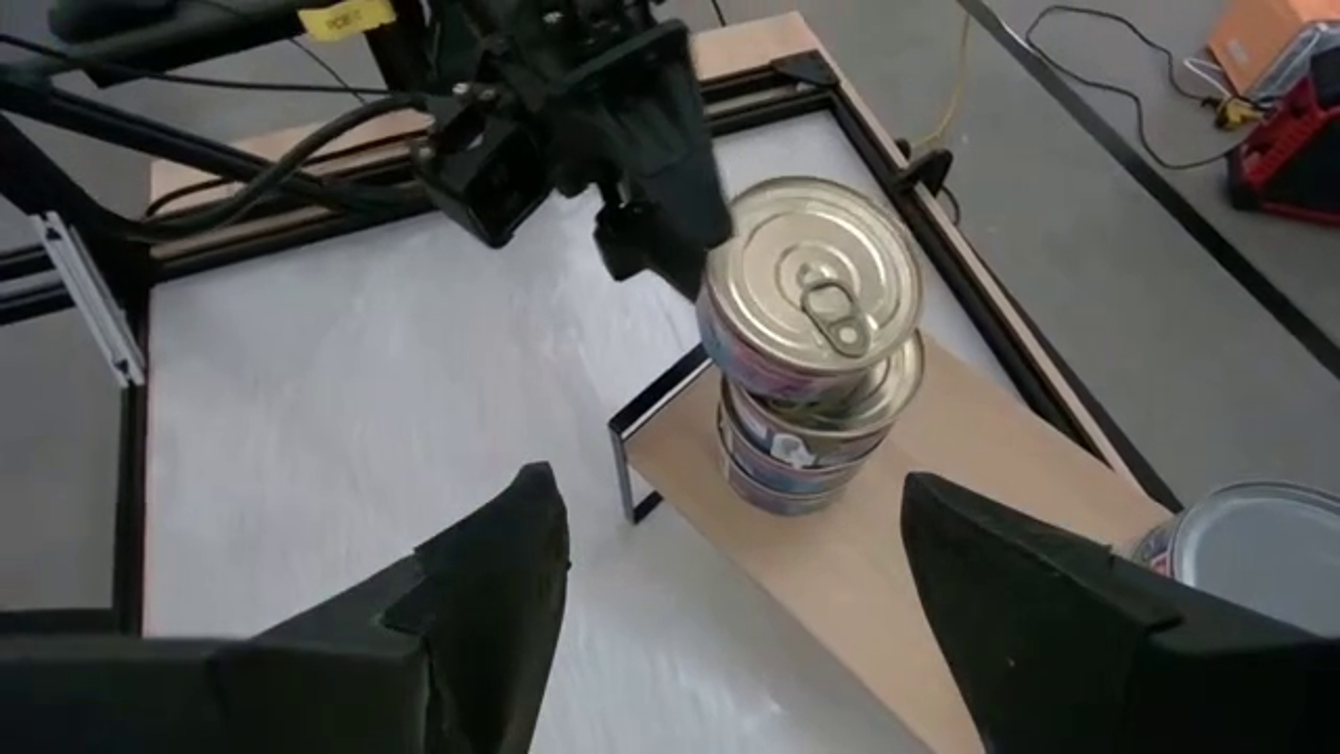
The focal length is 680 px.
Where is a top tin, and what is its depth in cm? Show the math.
Pixel: (811, 273)
Opposite edges: (730, 239), (915, 317)
Size in the image = √((915 − 730)² + (317 − 239)²) = 201 px
Real size ≈ 7.2 cm
Depth = focal length × real size ÷ size in the image = 680 × 7.2 ÷ 201 = 24.4 cm
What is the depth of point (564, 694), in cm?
47.7
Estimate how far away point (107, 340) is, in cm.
58.7
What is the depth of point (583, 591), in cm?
51.2
